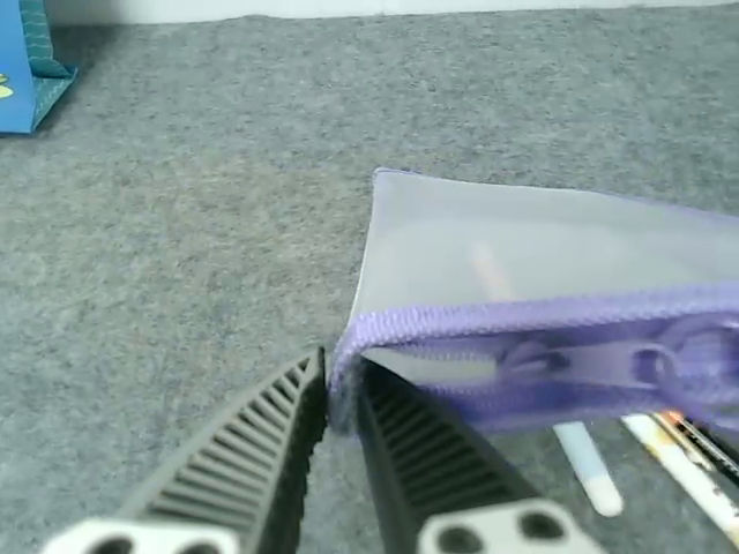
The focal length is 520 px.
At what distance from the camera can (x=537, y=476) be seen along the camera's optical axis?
223mm

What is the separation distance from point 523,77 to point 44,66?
0.339m

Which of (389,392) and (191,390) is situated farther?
(191,390)

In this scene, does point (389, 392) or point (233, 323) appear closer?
point (389, 392)

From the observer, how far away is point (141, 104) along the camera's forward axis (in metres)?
0.377

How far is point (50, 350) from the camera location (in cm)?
26.4

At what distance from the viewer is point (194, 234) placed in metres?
0.305

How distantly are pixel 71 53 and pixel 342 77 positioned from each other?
8.76 inches

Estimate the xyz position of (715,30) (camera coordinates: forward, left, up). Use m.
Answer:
(0.416, -0.279, 0.199)

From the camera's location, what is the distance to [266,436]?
0.091 meters

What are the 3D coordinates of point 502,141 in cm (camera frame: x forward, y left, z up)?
(34.5, -9.0, 9.1)

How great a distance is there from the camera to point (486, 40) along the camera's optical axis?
1.360ft

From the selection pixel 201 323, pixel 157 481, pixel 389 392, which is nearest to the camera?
pixel 157 481

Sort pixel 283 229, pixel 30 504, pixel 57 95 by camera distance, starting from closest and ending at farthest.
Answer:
1. pixel 30 504
2. pixel 283 229
3. pixel 57 95

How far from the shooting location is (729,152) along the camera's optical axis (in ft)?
1.097

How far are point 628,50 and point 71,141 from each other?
413mm

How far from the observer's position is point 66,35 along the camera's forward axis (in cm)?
43.5

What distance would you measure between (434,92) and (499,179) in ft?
0.312

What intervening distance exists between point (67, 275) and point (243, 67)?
0.207 m

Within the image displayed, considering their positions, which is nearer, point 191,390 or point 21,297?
point 191,390

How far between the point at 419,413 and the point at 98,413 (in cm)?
19.9

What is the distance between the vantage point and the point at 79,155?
348 mm

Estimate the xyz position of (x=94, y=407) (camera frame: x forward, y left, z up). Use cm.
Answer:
(24.5, 12.8, -6.1)
